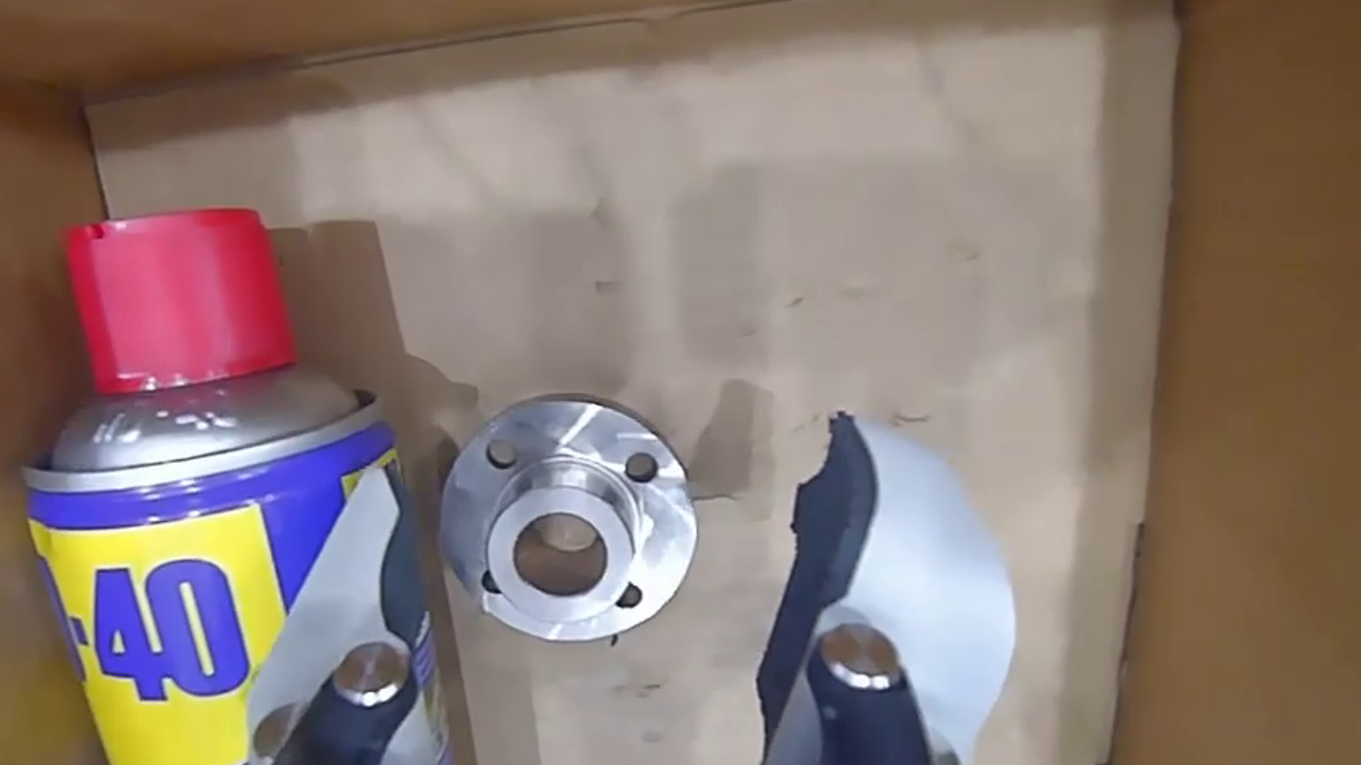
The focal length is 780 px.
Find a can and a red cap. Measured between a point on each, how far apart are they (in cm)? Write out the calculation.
Can: at (188, 498), depth: about 11.6 cm
Red cap: at (180, 296), depth: about 12.3 cm
Gap in the image plane: about 3.3 cm
Depth gap = 12.3 - 11.6 = 0.7 cm
Distance = sqrt(gap in the image plane^2 + depth gap^2) = sqrt(3.3^2 + 0.7^2) = 3.4 cm
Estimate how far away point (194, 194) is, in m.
0.16
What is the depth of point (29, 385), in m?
0.14
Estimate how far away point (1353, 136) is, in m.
0.10
